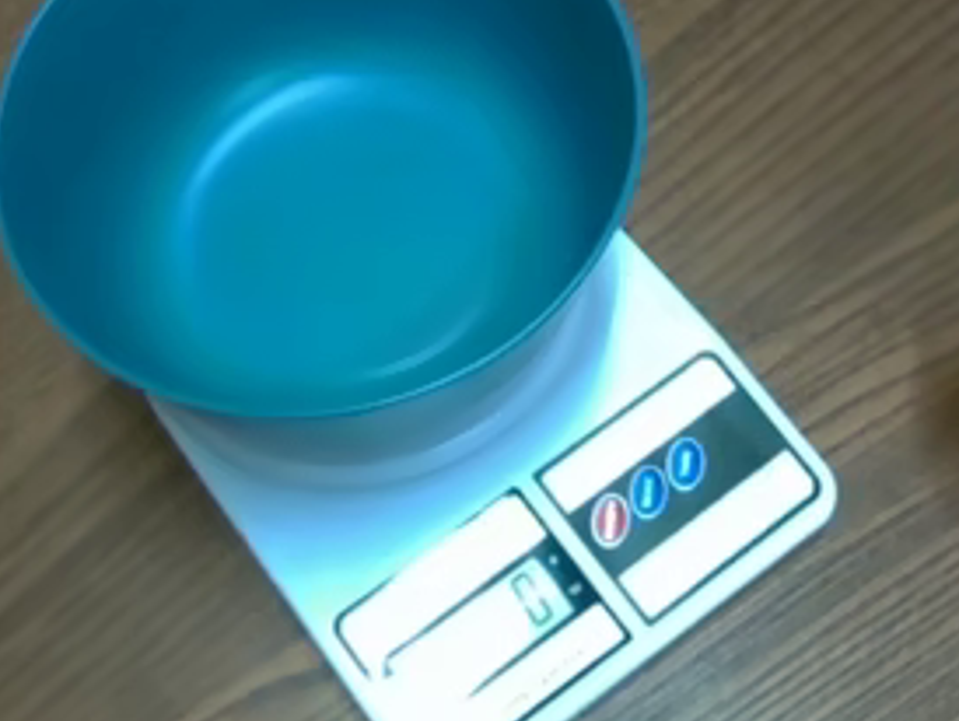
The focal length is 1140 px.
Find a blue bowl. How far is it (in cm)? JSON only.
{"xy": [320, 131], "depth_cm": 35.5}
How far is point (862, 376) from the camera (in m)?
0.364
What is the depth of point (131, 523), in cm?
36.4
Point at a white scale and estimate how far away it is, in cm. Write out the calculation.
Position in the image: (498, 554)
Edges: (297, 611), (708, 325)
Apparent size = sqrt((708 - 297)^2 + (611 - 325)^2) = 501 px
Real size: about 15.1 cm
Distance from the camera = focal length * real size / apparent size = 1140 * 15.1 / 501 = 34.4 cm
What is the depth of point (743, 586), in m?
0.332
